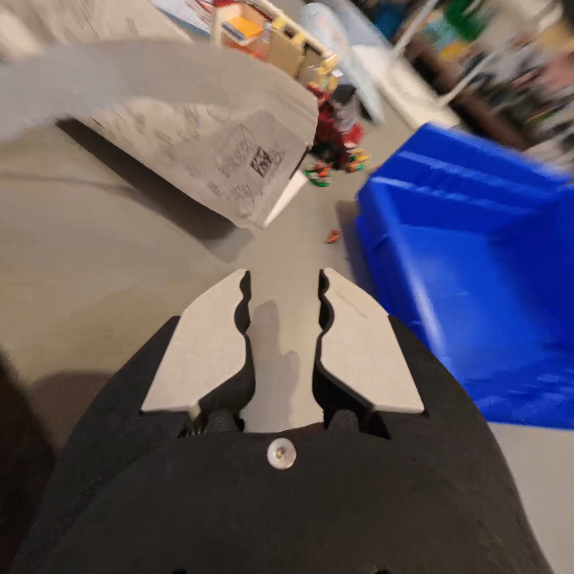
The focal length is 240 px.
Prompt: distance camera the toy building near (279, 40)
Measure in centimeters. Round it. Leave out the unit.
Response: 24

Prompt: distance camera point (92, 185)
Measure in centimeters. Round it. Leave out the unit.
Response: 17

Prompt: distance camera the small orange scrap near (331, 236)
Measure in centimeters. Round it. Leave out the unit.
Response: 24

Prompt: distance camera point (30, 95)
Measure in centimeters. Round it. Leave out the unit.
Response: 12

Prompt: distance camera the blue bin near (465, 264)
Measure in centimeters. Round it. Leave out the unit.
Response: 31

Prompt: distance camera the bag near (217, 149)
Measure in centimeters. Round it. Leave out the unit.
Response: 14

